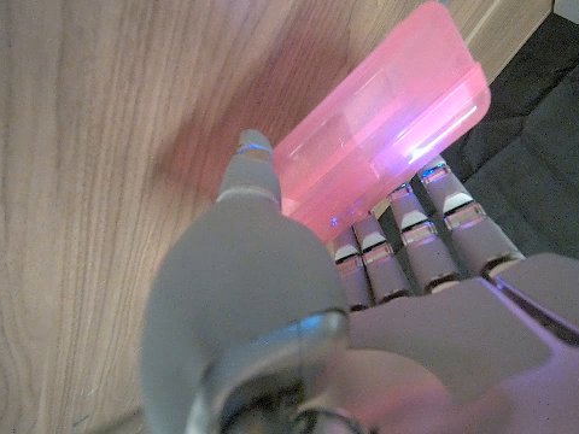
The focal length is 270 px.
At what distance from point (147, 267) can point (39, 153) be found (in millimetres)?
140

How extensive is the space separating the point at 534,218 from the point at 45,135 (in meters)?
0.685

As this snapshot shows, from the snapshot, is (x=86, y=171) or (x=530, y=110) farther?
(x=530, y=110)

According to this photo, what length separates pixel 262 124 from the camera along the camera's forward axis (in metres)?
0.244

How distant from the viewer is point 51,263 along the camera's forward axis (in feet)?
0.769

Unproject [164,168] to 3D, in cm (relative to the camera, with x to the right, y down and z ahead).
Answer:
(-9.4, -3.4, 22.6)

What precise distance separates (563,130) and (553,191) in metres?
0.100

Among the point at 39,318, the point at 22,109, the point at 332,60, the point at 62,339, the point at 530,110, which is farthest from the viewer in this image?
the point at 530,110

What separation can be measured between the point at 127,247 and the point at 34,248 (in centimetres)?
5.7

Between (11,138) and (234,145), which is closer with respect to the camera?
(11,138)

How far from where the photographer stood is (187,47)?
177mm

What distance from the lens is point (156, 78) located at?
18.1 cm

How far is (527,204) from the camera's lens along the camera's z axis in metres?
0.468

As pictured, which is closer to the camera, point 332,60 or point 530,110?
point 332,60

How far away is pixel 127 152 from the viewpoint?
0.204 m

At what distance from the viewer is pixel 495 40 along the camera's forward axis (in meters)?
0.342

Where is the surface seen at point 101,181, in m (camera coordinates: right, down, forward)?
(-0.128, -0.022, 0.209)

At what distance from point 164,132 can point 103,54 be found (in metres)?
0.052

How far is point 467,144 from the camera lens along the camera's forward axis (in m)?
0.526

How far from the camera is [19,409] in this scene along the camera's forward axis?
34.9 centimetres

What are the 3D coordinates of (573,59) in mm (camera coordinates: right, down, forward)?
(490, -251, 407)

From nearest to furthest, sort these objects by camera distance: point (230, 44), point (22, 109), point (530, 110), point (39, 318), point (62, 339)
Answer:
1. point (22, 109)
2. point (230, 44)
3. point (39, 318)
4. point (62, 339)
5. point (530, 110)
